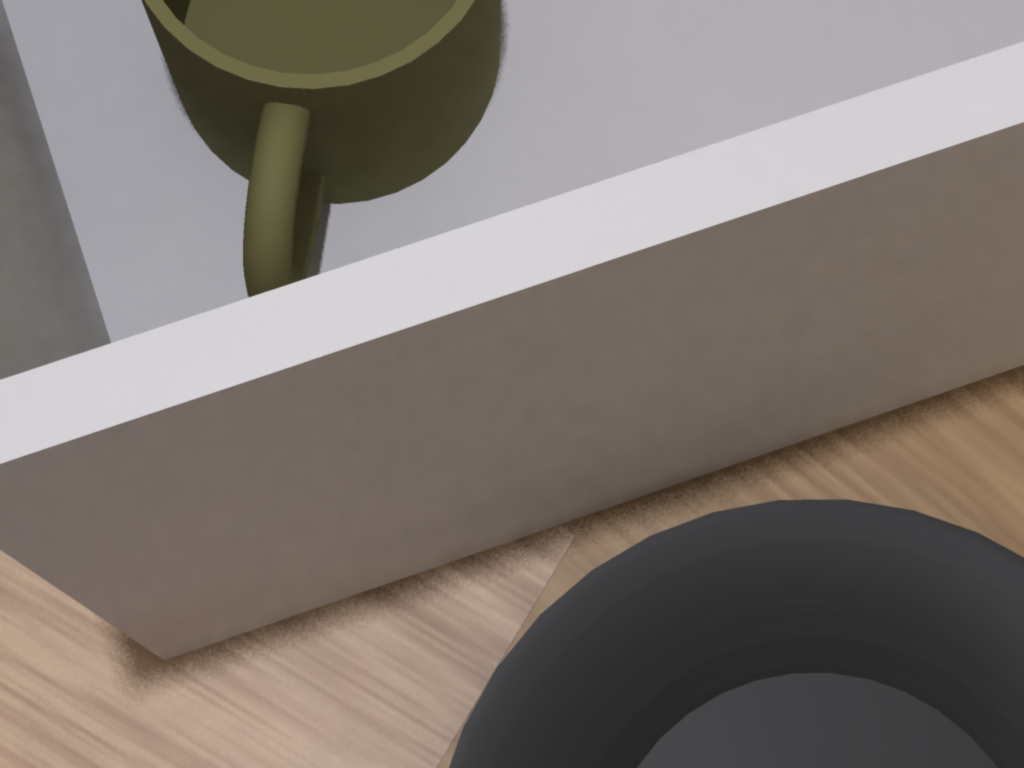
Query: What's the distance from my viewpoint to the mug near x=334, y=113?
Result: 45.2cm.
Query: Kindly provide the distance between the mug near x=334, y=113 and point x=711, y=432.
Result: 10.0cm.
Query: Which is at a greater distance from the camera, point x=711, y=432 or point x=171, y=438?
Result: Point x=711, y=432.
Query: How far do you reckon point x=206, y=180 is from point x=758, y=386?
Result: 15.9cm.
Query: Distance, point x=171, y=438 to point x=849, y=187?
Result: 9.5cm.
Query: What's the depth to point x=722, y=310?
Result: 33.7cm.
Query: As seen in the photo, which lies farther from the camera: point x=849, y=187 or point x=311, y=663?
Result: Point x=311, y=663.
